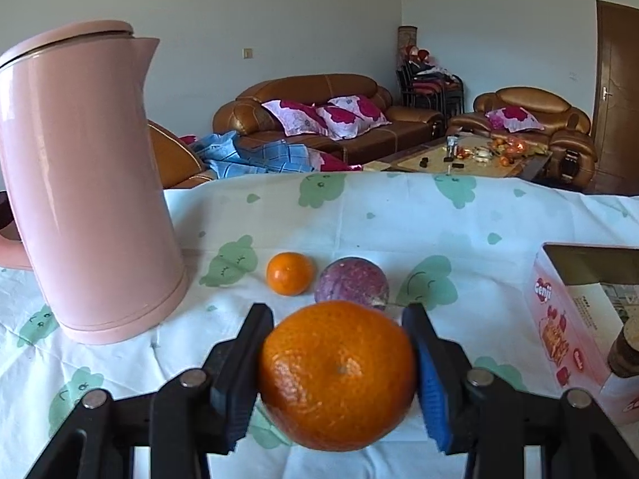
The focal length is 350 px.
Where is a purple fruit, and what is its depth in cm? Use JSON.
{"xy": [357, 280], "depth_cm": 22.4}
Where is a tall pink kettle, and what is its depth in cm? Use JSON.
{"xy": [63, 98], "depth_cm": 15.7}
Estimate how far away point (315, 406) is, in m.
0.078
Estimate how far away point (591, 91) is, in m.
2.982
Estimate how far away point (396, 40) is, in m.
4.090
